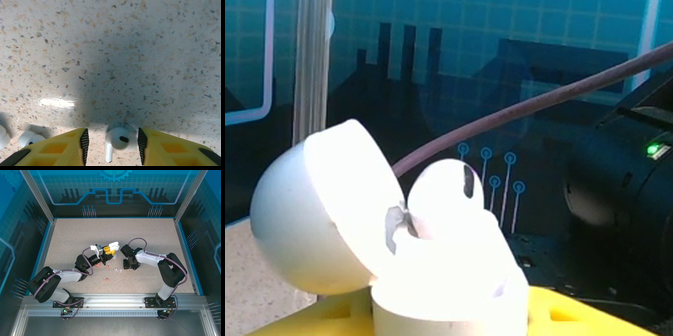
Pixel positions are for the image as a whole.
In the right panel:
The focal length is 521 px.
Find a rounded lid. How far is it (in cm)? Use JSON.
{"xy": [318, 211], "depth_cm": 6.8}
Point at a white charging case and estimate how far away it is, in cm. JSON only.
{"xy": [445, 322], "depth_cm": 5.9}
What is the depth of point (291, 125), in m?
0.85
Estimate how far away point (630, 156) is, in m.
0.18
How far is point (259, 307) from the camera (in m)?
0.55
